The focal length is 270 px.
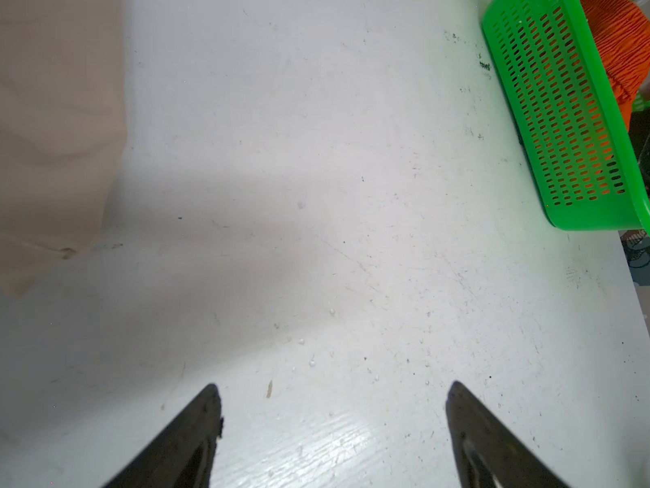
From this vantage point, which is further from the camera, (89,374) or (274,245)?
(274,245)

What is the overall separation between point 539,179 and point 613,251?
0.865 feet

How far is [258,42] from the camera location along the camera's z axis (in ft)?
0.635

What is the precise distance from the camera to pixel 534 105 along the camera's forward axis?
33.3 centimetres

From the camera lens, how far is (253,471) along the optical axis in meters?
0.146

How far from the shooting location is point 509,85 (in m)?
0.351

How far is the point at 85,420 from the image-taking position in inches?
4.73

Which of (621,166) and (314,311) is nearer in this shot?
(314,311)

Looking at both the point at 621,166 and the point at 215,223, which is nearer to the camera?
the point at 215,223

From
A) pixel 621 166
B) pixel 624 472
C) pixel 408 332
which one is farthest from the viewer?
pixel 624 472

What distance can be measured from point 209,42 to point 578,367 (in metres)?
0.492

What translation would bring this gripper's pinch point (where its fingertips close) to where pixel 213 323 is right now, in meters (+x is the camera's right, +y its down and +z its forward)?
(-0.061, -0.009, 0.054)

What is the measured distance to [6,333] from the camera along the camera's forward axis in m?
0.114

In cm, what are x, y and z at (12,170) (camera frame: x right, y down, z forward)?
(-12.9, -2.8, 11.6)

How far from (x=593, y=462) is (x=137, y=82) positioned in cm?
53.9

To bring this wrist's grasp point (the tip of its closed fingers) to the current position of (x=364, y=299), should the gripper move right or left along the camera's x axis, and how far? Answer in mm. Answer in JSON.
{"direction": "right", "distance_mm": 27}

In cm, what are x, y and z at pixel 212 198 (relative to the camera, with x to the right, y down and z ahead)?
(-6.5, -2.5, 16.0)

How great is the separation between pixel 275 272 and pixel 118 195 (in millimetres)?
88

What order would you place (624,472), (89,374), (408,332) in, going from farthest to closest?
(624,472)
(408,332)
(89,374)

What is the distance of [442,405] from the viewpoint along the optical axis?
21.6 cm

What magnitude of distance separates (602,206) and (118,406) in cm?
45.1

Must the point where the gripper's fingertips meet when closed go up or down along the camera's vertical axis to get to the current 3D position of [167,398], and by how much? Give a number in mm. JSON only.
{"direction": "down", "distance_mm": 20}

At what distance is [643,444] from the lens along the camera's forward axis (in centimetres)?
37.9

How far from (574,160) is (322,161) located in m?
0.312

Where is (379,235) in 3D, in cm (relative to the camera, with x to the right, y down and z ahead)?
(4.3, -0.6, 21.6)

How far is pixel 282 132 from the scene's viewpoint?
0.190 meters

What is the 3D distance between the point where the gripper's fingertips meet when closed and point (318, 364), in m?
0.081
